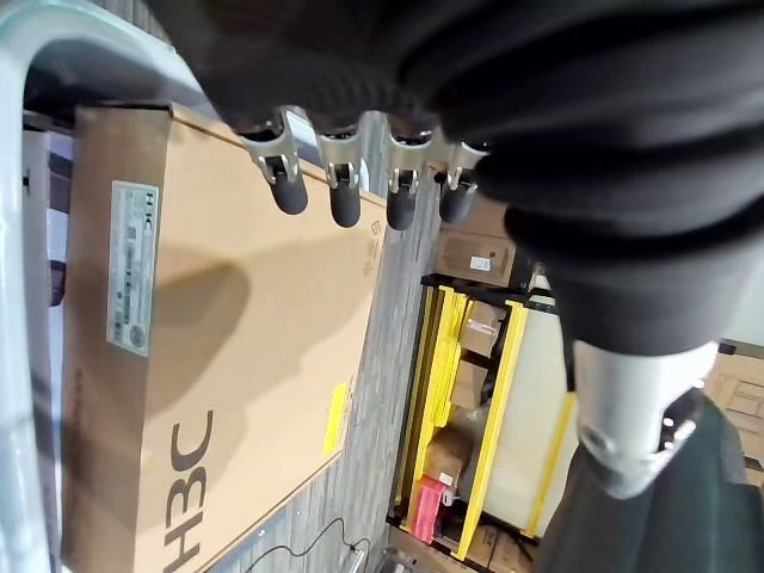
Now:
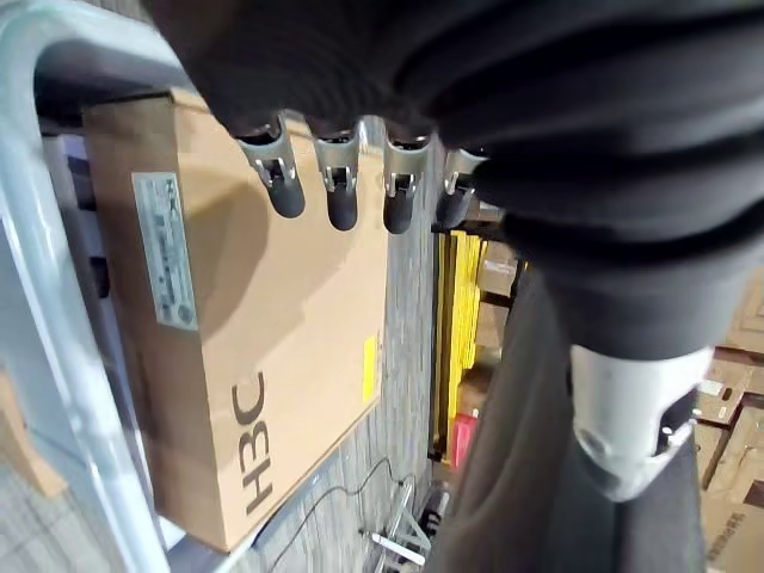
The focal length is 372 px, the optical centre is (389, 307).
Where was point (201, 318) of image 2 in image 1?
[152, 344]
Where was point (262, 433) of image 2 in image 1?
[198, 482]
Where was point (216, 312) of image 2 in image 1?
[172, 340]
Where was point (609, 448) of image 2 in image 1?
on the gripper
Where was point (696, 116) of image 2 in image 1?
on the gripper
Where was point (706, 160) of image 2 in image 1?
on the gripper
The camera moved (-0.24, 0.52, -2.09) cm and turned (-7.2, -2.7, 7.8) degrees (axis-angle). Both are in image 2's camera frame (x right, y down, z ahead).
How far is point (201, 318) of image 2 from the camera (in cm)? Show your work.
In image 1: (152, 344)
Lens distortion: small
Without the rotation = (152, 344) rotated by (7.2, 2.7, -7.8) degrees = (182, 326)
Shift in x = 182 - 201 = -19 px
Pixels from centre = 182 - 389 = -207 px
Depth = (focal length × move right - pixels from centre × move ahead) / shift = (372 × (-0.24) - (-207) × (-2.09)) / (-19) = (-89.28 - 432.63) / (-19) = -521.91 / (-19) = 27.5 cm
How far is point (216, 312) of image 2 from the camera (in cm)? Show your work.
In image 1: (172, 340)
Lens distortion: small
Without the rotation = (172, 340) rotated by (7.2, 2.7, -7.8) degrees = (200, 320)
Shift in x = 200 - 216 = -16 px
Pixels from centre = 200 - 389 = -189 px
Depth = (focal length × move right - pixels from centre × move ahead) / shift = (372 × (-0.24) - (-189) × (-2.09)) / (-16) = (-89.28 - 395.01) / (-16) = -484.29 / (-16) = 30.3 cm
